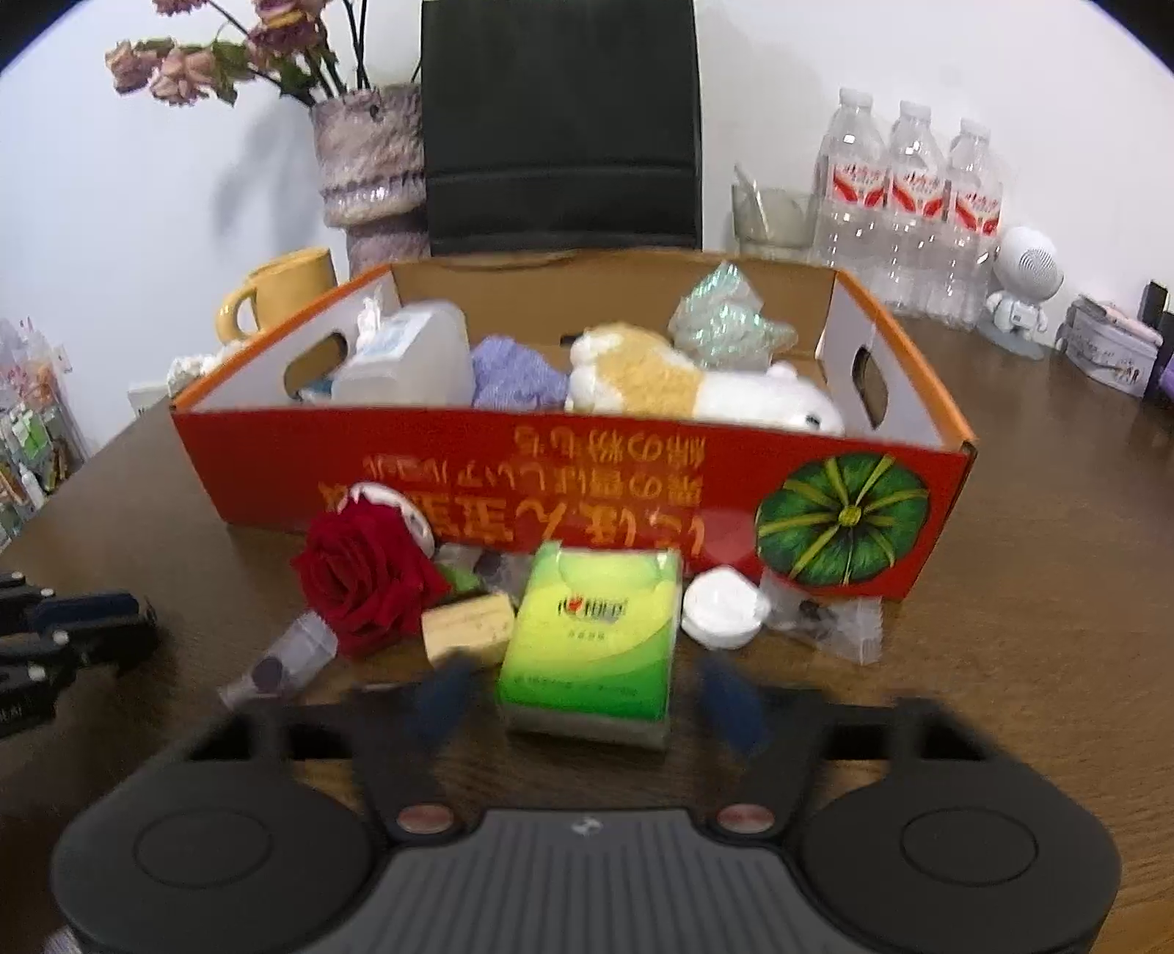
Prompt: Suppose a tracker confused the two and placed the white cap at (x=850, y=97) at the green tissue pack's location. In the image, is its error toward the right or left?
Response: Left

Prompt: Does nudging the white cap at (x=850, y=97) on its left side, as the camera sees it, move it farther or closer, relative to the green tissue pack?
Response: Farther

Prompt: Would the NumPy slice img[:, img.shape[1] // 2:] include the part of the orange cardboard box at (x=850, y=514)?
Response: Yes

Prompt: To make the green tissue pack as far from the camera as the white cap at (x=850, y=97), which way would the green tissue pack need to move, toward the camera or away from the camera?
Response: Away from the camera

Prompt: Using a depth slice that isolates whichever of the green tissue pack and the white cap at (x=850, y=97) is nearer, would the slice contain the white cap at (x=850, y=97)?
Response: No

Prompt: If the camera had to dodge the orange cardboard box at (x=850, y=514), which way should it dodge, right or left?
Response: Left

